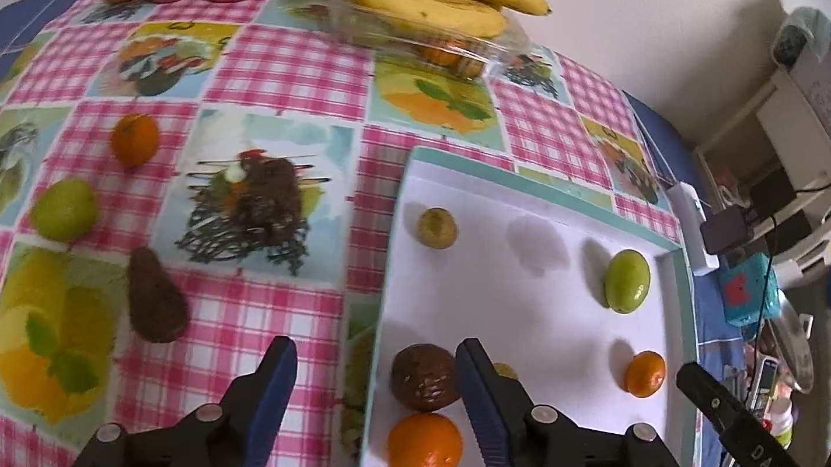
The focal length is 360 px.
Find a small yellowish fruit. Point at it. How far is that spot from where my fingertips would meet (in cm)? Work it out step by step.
Where the fingertips would meet: pixel (372, 342), depth ≈ 13.1 cm
Small yellowish fruit: pixel (437, 228), depth ≈ 20.4 cm
Ahead = object depth - fingertip depth = 20.4 - 13.1 = 7.3 cm
Right of the fingertips ≈ 3.8 cm
Down from the fingertips ≈ -4.7 cm
Total distance = √(ahead² + right² + down²) = √(7.3² + 3.8² + (-4.7)²) = 9.5 cm
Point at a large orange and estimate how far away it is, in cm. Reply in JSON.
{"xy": [425, 449], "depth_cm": 14.5}
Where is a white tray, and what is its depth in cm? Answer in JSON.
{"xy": [542, 306], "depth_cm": 22.3}
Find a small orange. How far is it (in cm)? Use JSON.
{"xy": [645, 374], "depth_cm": 19.3}
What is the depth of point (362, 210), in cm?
22.5
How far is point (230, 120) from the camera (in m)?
0.227
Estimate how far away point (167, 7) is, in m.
0.277
